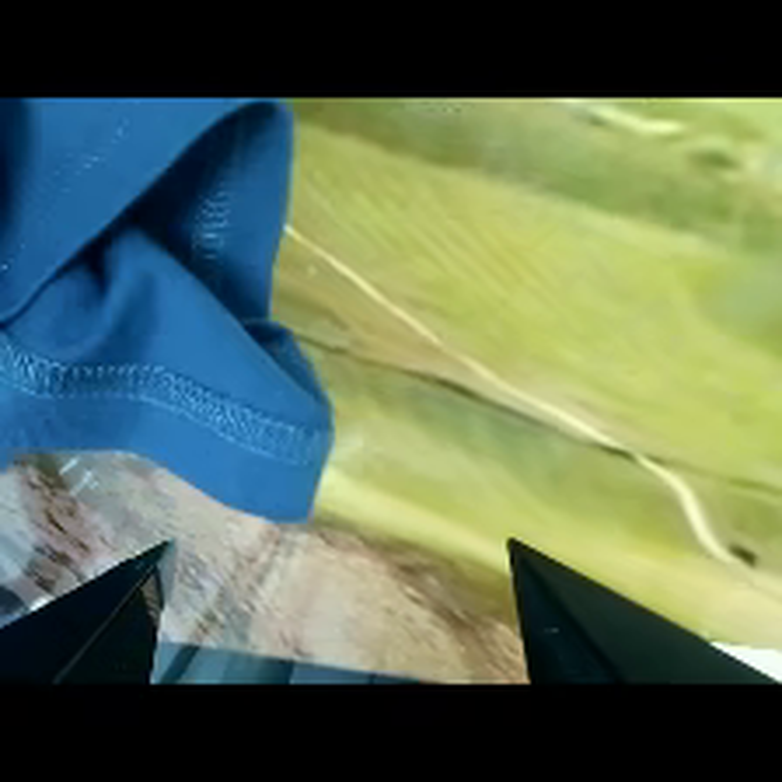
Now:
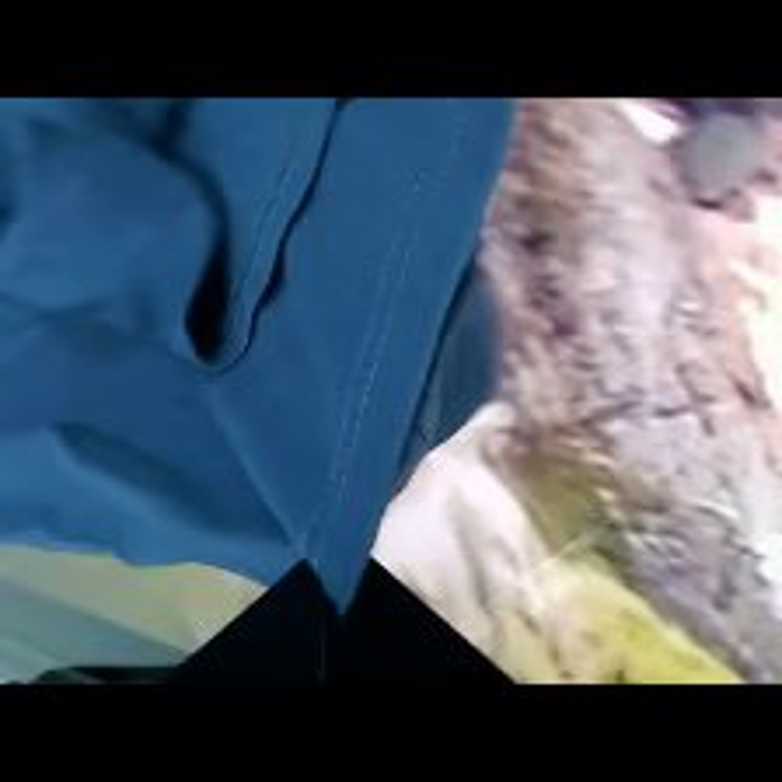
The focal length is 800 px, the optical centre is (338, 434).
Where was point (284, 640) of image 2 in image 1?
on the gripper
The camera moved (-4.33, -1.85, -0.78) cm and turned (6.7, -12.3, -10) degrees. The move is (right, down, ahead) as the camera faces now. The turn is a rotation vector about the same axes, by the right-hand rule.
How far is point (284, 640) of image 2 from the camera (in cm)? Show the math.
Match in image 1: it moves with the camera, so can't triangulate
Depth by eye ≈ 14.0 cm
